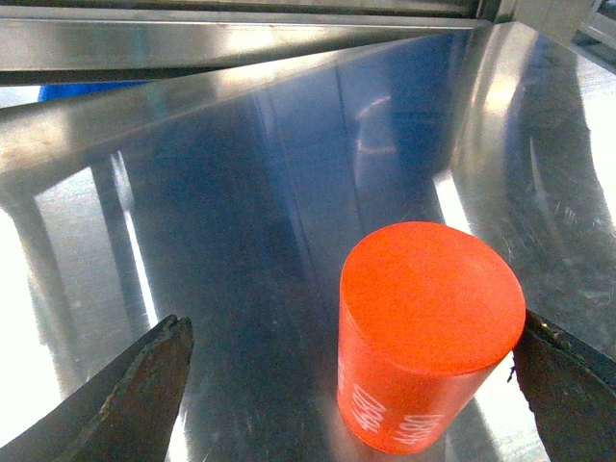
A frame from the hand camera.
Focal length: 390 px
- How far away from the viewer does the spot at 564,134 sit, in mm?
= 309
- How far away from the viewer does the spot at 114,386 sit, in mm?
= 71
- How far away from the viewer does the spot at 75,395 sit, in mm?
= 72
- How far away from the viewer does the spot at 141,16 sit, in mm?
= 361
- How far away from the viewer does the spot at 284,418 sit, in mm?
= 170
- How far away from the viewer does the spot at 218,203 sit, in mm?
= 267
